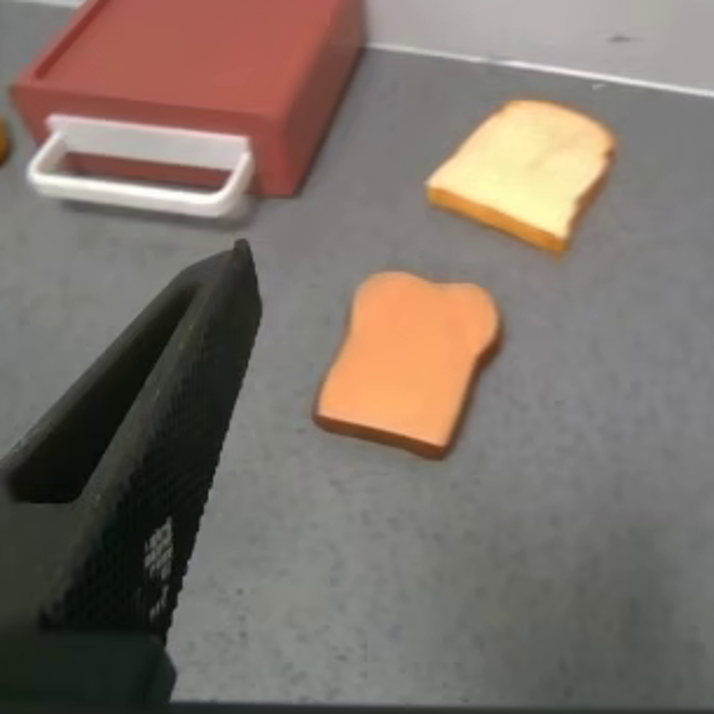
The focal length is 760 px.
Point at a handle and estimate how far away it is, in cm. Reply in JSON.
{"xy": [148, 143], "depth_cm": 53.2}
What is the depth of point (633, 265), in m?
0.529
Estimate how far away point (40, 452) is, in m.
0.080
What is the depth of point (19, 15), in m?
0.713
